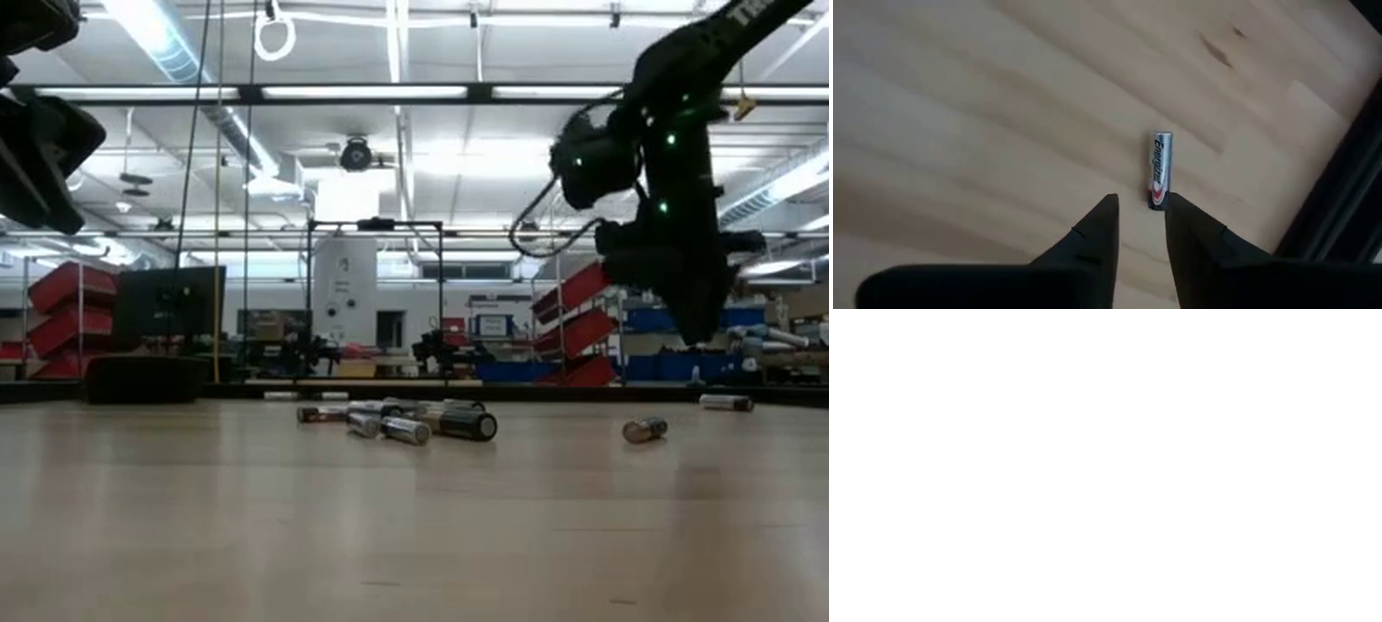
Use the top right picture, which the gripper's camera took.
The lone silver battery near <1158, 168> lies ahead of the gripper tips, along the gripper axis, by 7.0 cm.
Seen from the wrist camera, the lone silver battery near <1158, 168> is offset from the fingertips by 2.0 cm to the right.
